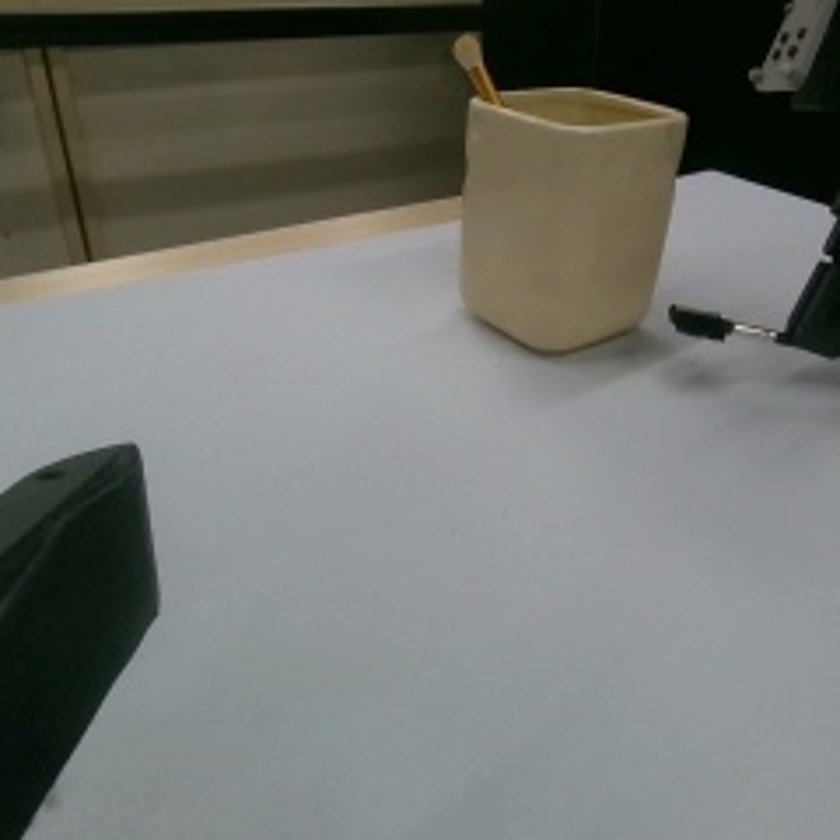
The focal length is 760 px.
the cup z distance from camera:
13.1 inches
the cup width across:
3.8 inches
